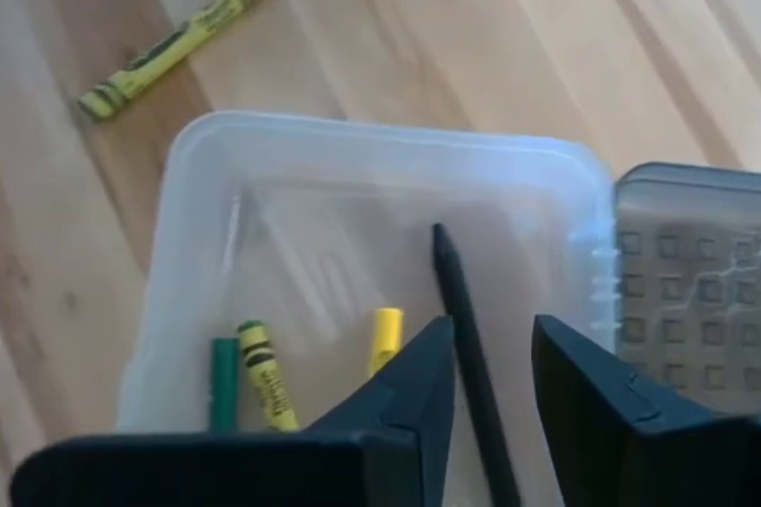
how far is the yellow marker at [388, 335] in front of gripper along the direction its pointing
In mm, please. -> Approximately 41 mm.
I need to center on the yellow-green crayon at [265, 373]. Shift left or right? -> Left.
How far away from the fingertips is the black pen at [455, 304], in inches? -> Approximately 2.2 in.
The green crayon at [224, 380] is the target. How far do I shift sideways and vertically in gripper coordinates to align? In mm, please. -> 82 mm left, 34 mm down.
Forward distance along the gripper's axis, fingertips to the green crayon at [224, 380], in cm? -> Approximately 2.7 cm.
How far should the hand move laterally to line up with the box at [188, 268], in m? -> 0.097 m left.
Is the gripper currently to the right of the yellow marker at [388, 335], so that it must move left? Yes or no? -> Yes.
